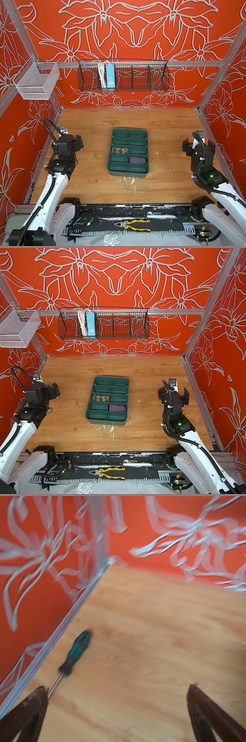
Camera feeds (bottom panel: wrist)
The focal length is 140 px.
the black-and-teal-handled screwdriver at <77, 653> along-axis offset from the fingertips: 18.2 centimeters
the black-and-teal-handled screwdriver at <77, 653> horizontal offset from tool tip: left 8.2 centimeters
